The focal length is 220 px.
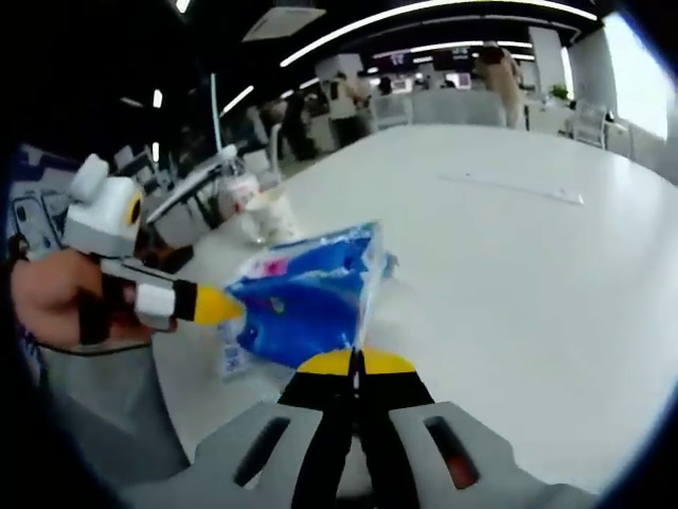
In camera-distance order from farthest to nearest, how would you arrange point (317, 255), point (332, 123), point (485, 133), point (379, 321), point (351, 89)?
point (332, 123) → point (351, 89) → point (485, 133) → point (379, 321) → point (317, 255)

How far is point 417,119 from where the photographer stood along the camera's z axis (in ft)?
3.113

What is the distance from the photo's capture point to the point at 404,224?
0.308 m

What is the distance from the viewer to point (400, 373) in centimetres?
7.6

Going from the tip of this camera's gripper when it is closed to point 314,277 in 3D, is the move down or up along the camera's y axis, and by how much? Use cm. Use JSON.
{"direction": "up", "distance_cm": 3.7}

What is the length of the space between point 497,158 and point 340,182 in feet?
1.271

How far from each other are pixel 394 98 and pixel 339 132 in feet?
4.000

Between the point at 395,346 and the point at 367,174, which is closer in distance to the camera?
the point at 395,346

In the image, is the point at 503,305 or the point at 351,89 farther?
the point at 351,89

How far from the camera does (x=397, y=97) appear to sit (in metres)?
2.408

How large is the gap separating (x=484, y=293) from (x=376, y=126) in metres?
2.970

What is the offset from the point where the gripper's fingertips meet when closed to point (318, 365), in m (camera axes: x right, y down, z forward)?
(-0.025, -0.006, -0.043)

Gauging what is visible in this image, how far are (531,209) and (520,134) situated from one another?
23.46 inches

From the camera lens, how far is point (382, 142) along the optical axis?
0.753 metres

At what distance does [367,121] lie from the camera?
3104 millimetres

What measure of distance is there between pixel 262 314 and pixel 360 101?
3610mm

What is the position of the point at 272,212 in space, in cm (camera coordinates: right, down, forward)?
(-10.7, -5.0, 29.5)

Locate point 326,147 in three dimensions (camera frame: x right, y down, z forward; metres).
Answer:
(-0.421, -1.839, 3.802)

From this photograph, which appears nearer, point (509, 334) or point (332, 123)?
point (509, 334)

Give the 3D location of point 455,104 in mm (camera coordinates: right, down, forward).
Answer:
(481, -660, 790)

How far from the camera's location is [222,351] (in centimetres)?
18.8

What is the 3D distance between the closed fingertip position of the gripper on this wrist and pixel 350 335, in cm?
1.2

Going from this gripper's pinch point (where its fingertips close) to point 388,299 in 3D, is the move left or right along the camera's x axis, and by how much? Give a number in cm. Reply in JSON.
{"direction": "right", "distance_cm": 2.6}

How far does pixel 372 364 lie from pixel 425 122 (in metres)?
1.132

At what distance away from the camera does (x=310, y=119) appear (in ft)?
11.931

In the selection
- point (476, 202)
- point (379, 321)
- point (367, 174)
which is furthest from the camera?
point (367, 174)

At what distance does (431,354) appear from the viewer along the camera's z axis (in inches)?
6.19
